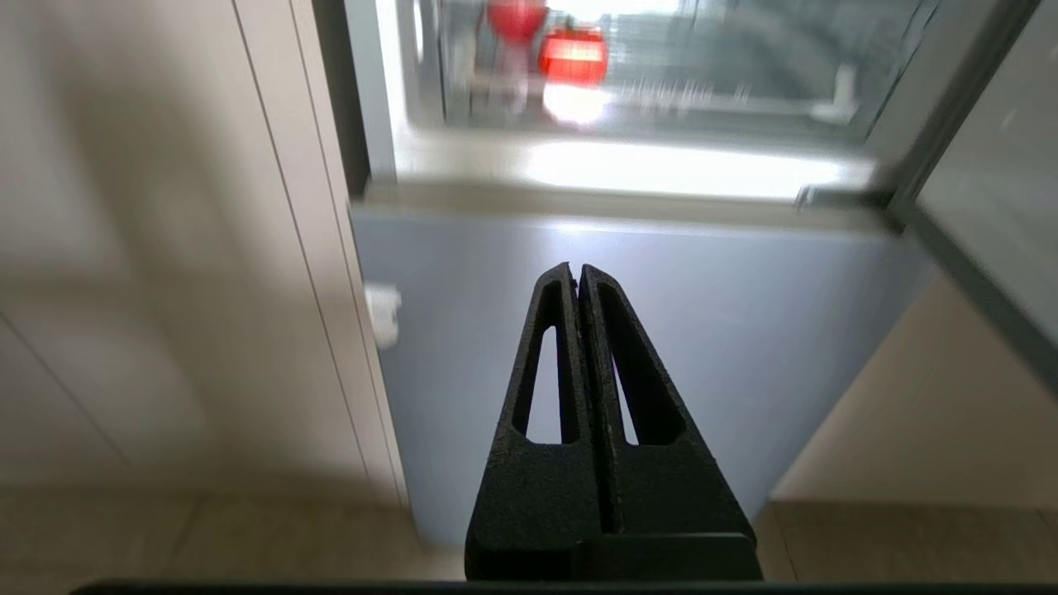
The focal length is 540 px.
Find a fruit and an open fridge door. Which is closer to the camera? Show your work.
Fruit: pixel (573, 55), depth ~ 57.5 cm
Open fridge door: pixel (991, 206), depth ~ 43.4 cm
Depths: 43.4 < 57.5
Answer: open fridge door
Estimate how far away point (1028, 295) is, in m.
0.400
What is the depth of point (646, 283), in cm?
57.7
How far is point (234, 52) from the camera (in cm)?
50.6
